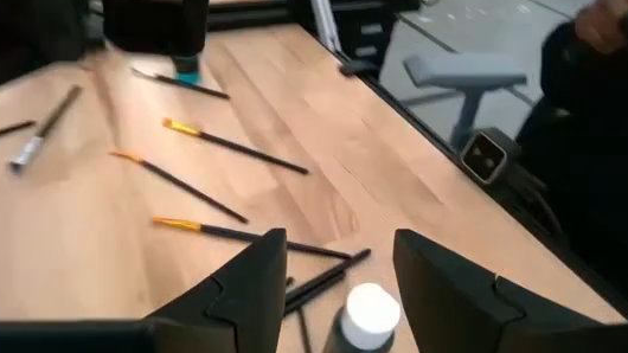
the white-capped bottle at pixel (x=360, y=329) camera range (millimetres): 184
3D distance between the spot at (x=454, y=228) and the white-capped bottle at pixel (x=360, y=329) (millimetres): 217
the spot at (x=454, y=228) depth value (millimetres): 368
estimated 3D distance, the spot at (x=405, y=32) to the spot at (x=8, y=46) (millimetres): 3140
